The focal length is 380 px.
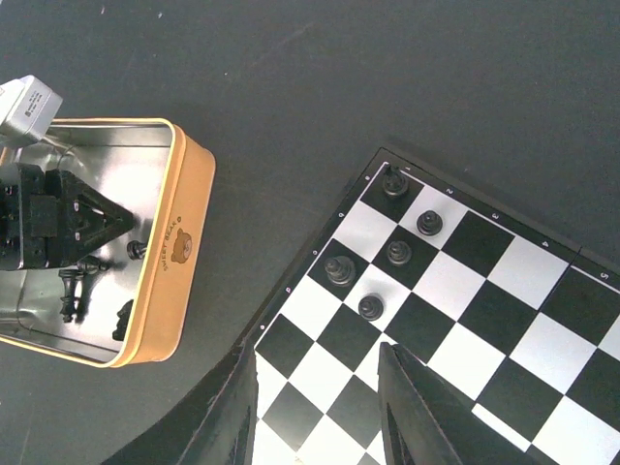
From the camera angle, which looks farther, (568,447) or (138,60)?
(138,60)

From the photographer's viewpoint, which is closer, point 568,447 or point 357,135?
point 568,447

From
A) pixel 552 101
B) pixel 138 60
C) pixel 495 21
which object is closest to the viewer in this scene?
pixel 552 101

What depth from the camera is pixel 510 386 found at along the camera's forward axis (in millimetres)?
210

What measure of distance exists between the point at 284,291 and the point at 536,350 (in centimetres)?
15.6

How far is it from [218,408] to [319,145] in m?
0.255

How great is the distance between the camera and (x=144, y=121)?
28.6cm

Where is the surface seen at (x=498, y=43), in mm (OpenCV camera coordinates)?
(140, -139, 274)

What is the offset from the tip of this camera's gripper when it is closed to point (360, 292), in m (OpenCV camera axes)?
(0.033, 0.005, 0.152)

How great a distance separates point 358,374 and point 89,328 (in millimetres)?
237

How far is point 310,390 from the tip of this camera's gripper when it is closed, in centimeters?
16.2

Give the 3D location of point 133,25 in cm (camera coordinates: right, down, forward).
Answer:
(-18.5, -22.2, 40.1)

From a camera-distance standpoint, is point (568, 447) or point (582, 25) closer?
point (568, 447)

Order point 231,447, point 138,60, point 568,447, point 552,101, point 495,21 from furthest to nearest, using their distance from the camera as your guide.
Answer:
point 138,60 > point 495,21 > point 552,101 > point 568,447 > point 231,447

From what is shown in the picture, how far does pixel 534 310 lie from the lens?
8.47 inches

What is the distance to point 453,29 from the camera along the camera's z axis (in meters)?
0.287

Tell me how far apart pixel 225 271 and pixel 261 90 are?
0.522 ft

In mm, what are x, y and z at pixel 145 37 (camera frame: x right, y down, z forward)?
(-167, -204, 391)

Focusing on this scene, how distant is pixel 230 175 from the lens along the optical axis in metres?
0.319

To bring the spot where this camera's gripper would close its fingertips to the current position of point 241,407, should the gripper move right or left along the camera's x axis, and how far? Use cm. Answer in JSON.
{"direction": "left", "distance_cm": 1.7}

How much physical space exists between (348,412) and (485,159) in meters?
0.189

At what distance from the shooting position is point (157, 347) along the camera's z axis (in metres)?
0.275

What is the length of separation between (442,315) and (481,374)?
3.9cm

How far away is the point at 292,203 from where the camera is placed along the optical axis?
0.969 ft

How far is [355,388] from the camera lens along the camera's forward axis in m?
0.234

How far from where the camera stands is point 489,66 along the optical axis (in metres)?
0.272

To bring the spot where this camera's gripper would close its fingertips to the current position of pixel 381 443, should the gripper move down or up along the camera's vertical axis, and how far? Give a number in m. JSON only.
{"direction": "down", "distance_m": 0.091}
